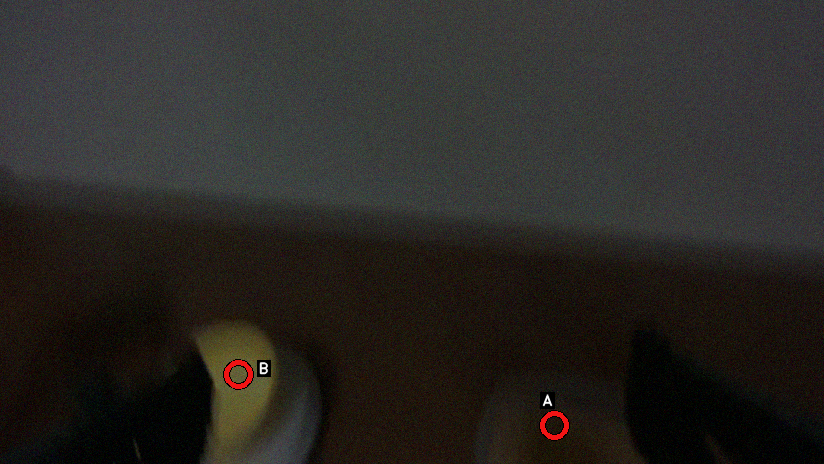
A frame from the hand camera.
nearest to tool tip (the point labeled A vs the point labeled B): point labeled A
